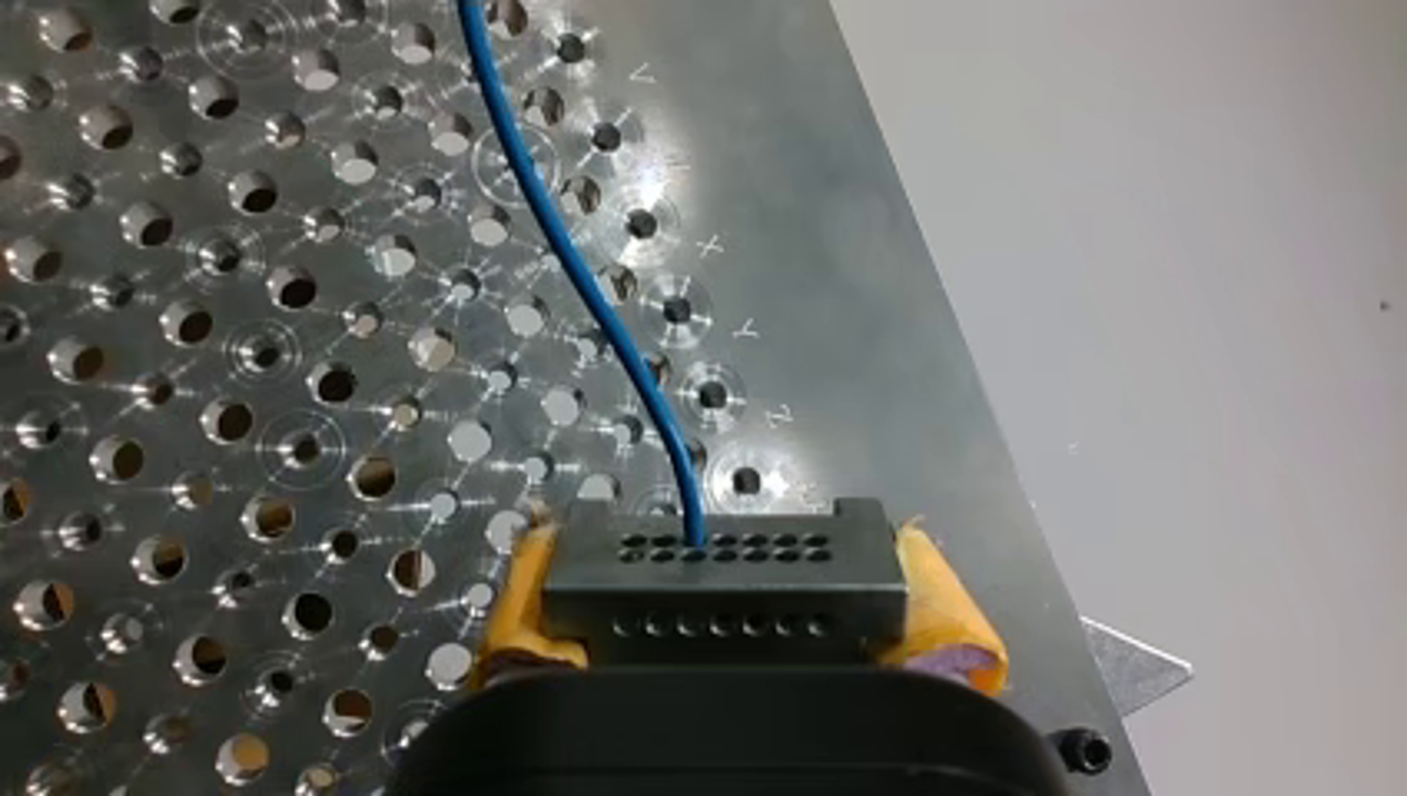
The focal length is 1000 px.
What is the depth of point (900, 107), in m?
0.250
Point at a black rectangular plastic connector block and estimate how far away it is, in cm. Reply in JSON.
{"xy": [788, 595], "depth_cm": 10.6}
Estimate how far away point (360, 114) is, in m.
0.202
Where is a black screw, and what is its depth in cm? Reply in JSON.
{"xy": [1086, 751], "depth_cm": 22.7}
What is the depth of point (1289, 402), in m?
0.273
